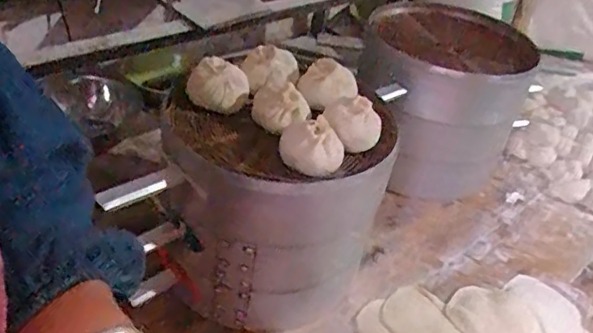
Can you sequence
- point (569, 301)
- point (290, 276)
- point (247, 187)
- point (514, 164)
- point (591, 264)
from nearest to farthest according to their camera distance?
point (247, 187) < point (290, 276) < point (569, 301) < point (591, 264) < point (514, 164)

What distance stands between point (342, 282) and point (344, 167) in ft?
0.67

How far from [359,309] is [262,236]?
0.760ft

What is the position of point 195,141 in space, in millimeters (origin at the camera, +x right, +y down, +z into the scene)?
(-112, -28, 619)

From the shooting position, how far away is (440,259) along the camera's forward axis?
838 mm

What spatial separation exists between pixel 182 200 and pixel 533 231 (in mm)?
628

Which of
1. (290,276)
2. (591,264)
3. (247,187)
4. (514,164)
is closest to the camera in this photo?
(247,187)

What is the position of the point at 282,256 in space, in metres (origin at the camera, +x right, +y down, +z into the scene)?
(-0.015, 0.098, 0.604)

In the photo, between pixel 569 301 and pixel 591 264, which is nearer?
pixel 569 301

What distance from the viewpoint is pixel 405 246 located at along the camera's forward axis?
85.9 cm

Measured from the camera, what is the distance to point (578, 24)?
1835mm

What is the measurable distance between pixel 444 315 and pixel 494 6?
106.5 centimetres

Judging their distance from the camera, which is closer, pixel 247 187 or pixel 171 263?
pixel 247 187

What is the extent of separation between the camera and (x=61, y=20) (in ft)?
2.96

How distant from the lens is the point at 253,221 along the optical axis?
1.899 feet

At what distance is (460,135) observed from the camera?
869 millimetres

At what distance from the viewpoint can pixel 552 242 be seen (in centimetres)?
92.8

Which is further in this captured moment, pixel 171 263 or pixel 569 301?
pixel 569 301

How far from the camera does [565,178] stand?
105.5cm

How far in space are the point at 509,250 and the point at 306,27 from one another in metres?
0.67

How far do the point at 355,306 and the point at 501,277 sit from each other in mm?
240

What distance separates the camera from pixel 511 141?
110.9 centimetres

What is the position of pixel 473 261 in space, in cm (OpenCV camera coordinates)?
(27.1, 14.5, 84.9)
